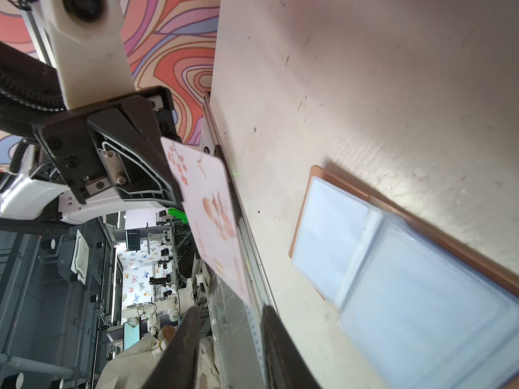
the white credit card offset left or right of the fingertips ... Left 1.8 cm.
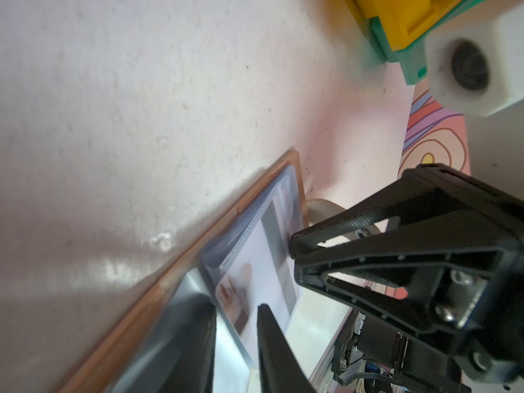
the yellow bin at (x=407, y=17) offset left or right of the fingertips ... Right 10.9 cm.
